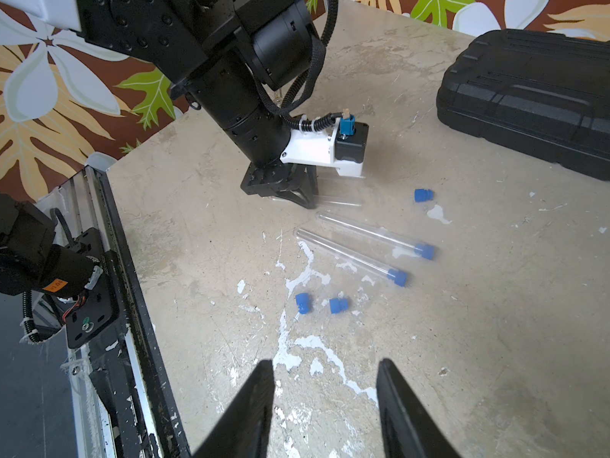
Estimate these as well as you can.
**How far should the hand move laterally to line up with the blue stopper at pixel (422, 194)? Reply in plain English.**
Compared with the fingertips, the blue stopper at pixel (422, 194) sits off to the side by 5.0 inches to the right.

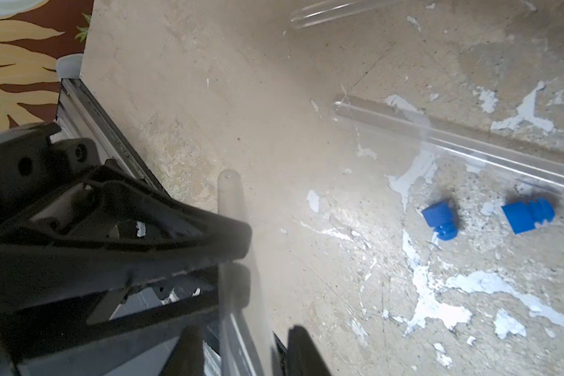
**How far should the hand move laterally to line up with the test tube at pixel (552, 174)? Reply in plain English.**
Compared with the fingertips, the test tube at pixel (552, 174) sits off to the side by 6.6 inches to the right.

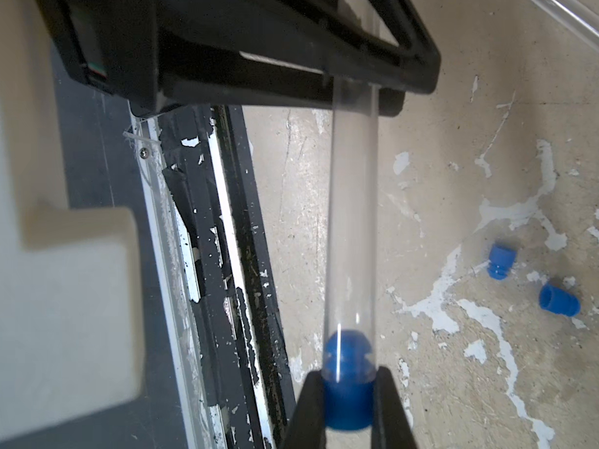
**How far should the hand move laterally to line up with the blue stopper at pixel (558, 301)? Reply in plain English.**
Compared with the fingertips, the blue stopper at pixel (558, 301) sits off to the side by 5.5 inches to the right.

